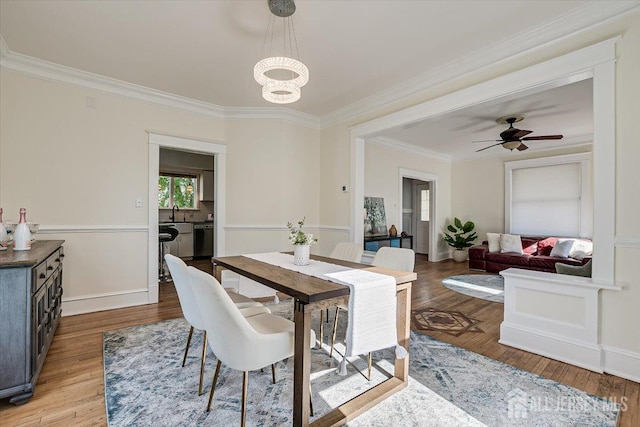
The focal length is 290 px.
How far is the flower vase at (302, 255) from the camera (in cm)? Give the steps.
Edges: (302, 244), (302, 266)
Actual size ≈ 17.6 cm
Size in the image = 266 - 244 = 22 px
Distance from the camera = focal length · actual size / size in the image = 290 · 17.6 / 22 = 232.0 cm
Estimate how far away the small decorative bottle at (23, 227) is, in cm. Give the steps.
Edges: (22, 207), (22, 250)
Actual size ≈ 33.0 cm
Size in the image = 250 - 207 = 43 px
Distance from the camera = focal length · actual size / size in the image = 290 · 33.0 / 43 = 222.6 cm
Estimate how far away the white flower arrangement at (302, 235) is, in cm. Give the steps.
Edges: (303, 217), (311, 244)
Actual size ≈ 23.5 cm
Size in the image = √((311 - 303)² + (244 - 217)²) = 28 px
Distance from the camera = focal length · actual size / size in the image = 290 · 23.5 / 28 = 243.4 cm
